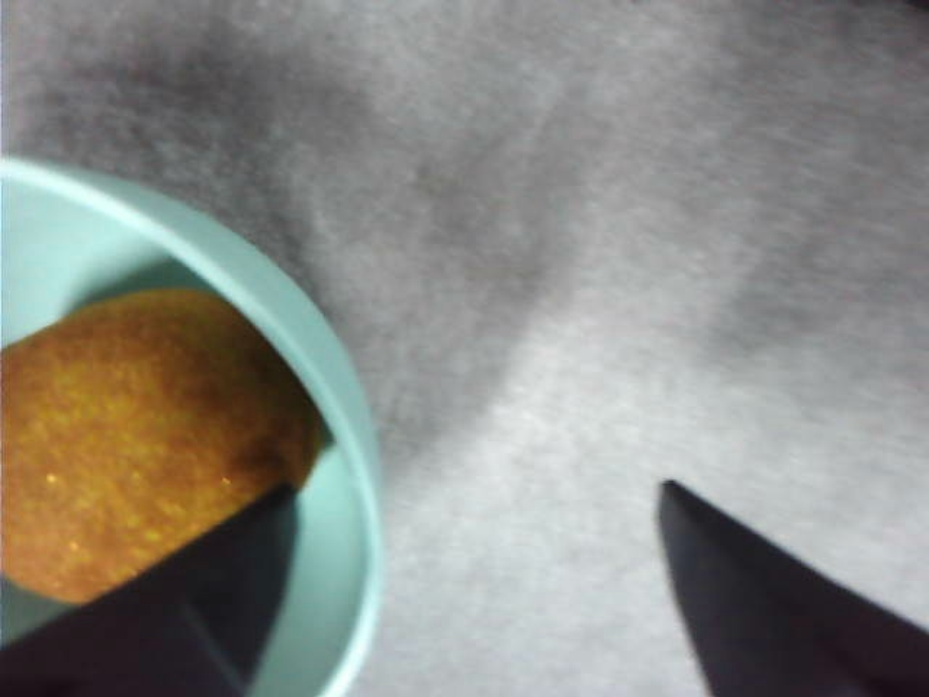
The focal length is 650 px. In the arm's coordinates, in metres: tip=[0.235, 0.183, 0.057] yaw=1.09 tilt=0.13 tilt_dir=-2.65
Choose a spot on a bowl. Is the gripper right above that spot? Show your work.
Bowl: pixel (89, 235)
Where the gripper would land: (495, 425)
Offset right in the picture ≈ -0.077 m
Offset up in the picture ≈ 0.047 m
Picture right, in the arm's axes = (cos(yaw), sin(yaw)) = (cos(1.09), sin(1.09)) = (0.462, 0.887)
Picture up, in the arm's axes = (-sin(yaw), cos(yaw)) = (-0.887, 0.462)
Move = offset right × picture right + offset up × picture up = -0.077 × (0.462, 0.887) + 0.047 × (-0.887, 0.462) = (-0.077, -0.047) m
Target = tip + move = (0.235, 0.183) + (-0.077, -0.047) = (0.158, 0.136) m
Length of the move = √((-0.077)² + (-0.047)²) = 0.090 m
Lined up (within 0.02 m)? 0.090 ≥ 0.02, so no
